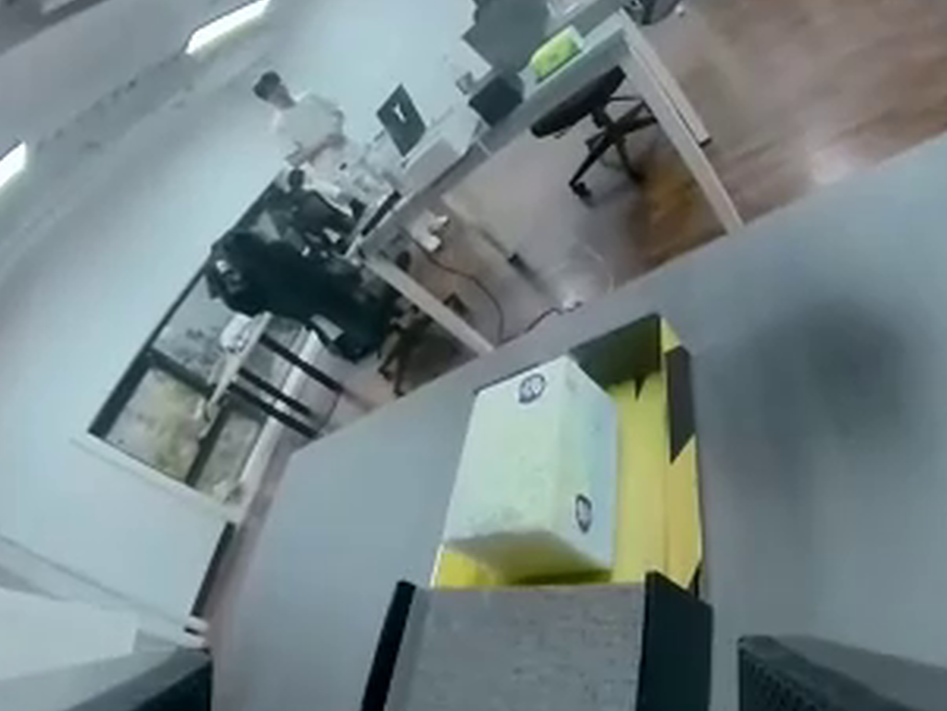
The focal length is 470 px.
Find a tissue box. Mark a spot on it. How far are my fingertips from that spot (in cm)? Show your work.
Where the fingertips would meet: pixel (498, 623), depth ≈ 11.0 cm
Tissue box: pixel (539, 460), depth ≈ 28.0 cm
Ahead = object depth - fingertip depth = 28.0 - 11.0 = 17.0 cm
Right of the fingertips ≈ 3.6 cm
Down from the fingertips ≈ -2.0 cm
Straight-line distance = √(ahead² + right² + down²) = √(17.0² + 3.6² + (-2.0)²) = 17.5 cm
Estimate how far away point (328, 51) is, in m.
3.847
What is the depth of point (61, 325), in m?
2.824
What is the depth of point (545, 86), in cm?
108.6
